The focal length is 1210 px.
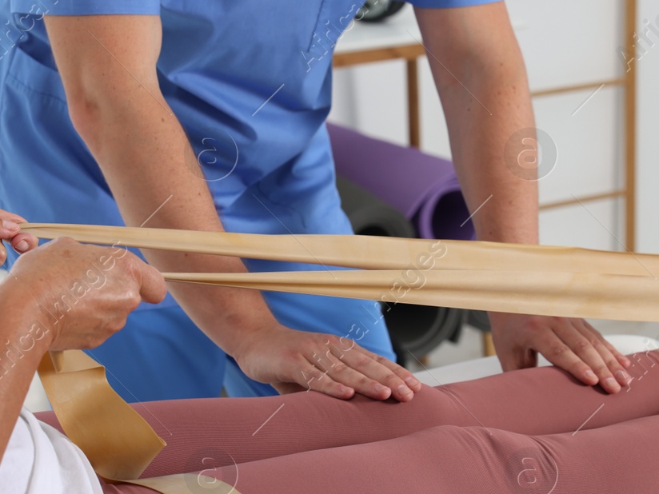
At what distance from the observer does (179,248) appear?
1233 mm

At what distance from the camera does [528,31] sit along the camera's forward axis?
3263 millimetres

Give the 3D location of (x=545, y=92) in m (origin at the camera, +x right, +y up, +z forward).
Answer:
(0.58, 0.41, 3.25)

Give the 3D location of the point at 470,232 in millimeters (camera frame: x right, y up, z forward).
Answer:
(307, 32, 2636)

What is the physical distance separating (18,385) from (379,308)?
846 mm

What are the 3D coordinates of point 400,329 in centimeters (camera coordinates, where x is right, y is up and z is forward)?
(15, -17, 253)

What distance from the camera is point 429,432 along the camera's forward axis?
117 cm

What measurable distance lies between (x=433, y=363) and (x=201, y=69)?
70.7 inches

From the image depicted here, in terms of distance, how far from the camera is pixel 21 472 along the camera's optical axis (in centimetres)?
93

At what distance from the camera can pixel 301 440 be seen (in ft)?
4.04

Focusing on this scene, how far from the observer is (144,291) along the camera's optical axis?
1055 mm

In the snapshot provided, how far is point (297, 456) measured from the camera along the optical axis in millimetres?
1122

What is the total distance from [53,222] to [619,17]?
2.22 meters

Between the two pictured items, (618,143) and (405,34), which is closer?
(405,34)

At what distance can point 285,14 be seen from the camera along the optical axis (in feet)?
4.76

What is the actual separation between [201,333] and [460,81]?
48cm

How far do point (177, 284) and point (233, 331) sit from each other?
0.27 feet

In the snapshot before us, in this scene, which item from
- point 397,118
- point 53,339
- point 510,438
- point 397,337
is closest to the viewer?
point 53,339

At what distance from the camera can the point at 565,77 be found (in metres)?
3.33

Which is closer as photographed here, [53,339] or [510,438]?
[53,339]

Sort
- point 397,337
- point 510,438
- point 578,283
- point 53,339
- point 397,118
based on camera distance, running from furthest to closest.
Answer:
point 397,118 > point 397,337 > point 578,283 > point 510,438 > point 53,339

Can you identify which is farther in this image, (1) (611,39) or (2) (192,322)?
(1) (611,39)

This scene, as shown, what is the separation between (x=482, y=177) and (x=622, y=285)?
0.27 meters
